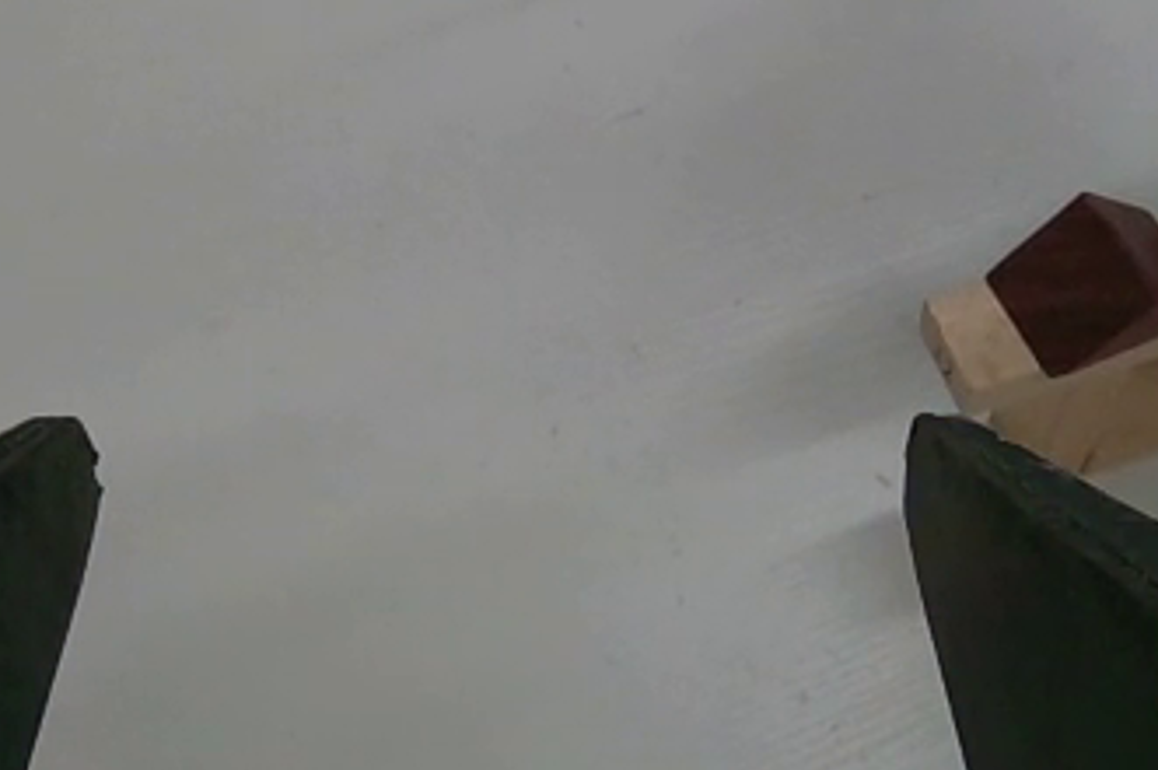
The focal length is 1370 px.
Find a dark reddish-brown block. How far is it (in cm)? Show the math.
Position in the image: (1096, 285)
Edge pixels: (1054, 217), (1135, 344)
Size in the image = √((1135 - 1054)² + (344 - 217)²) = 151 px
Real size ≈ 3.1 cm
Distance = focal length · real size / size in the image = 1370 · 3.1 / 151 = 28.1 cm
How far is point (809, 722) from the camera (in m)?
0.344
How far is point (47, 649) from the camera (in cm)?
14.0
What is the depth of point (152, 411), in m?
0.415
